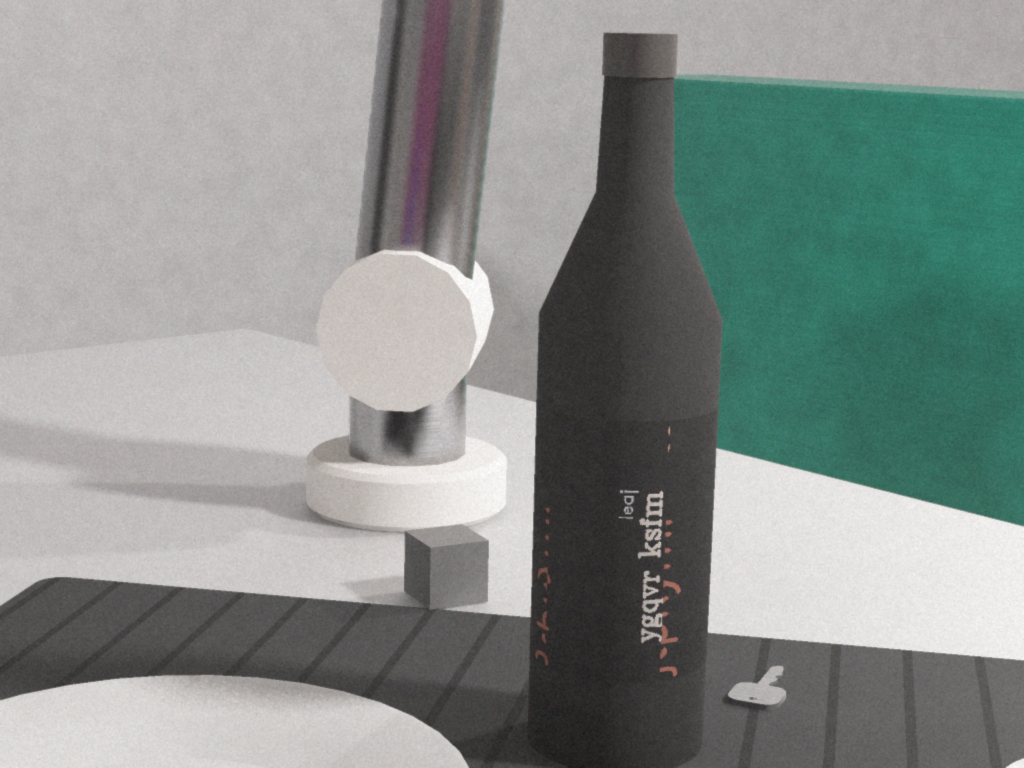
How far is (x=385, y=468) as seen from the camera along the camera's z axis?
1101mm

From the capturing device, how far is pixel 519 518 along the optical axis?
1126mm

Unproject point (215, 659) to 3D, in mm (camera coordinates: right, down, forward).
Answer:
(-143, 132, 869)

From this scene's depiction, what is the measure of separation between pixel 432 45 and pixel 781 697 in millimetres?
443

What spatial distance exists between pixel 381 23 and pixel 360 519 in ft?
0.97

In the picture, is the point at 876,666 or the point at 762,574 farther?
the point at 762,574

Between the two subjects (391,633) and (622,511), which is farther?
(391,633)

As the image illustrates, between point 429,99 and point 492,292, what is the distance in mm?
3623

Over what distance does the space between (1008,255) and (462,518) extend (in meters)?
1.59

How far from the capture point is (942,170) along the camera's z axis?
2.56 metres

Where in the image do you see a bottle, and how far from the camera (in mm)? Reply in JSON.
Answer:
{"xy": [625, 450], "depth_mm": 721}

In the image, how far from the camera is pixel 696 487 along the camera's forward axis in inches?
29.00

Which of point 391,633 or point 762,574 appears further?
point 762,574

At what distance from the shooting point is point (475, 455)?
3.734 feet

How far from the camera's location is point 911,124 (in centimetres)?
258.6

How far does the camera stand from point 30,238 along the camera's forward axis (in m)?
4.12

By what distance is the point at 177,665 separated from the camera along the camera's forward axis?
2.822 feet

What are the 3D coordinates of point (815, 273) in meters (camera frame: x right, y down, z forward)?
(0.461, -0.168, 2.747)
